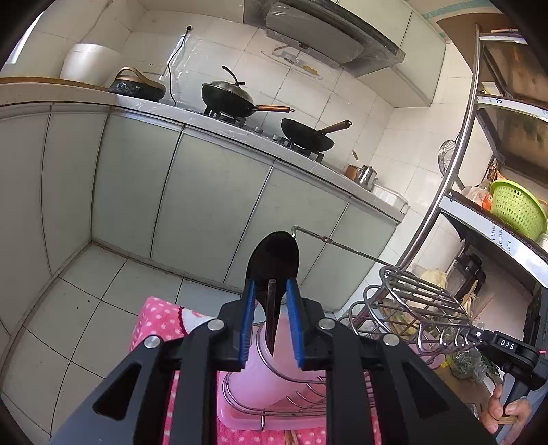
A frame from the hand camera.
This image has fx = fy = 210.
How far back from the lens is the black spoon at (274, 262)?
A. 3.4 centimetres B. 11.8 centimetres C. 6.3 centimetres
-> B.
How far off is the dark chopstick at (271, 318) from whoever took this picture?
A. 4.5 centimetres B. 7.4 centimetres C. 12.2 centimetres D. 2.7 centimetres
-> C.
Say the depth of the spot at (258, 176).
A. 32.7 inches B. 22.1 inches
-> A.
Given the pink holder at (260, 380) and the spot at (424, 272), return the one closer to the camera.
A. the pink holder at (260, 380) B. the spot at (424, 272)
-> A.
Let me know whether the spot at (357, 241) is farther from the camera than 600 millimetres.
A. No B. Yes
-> B.
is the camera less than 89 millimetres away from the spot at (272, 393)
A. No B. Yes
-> A.
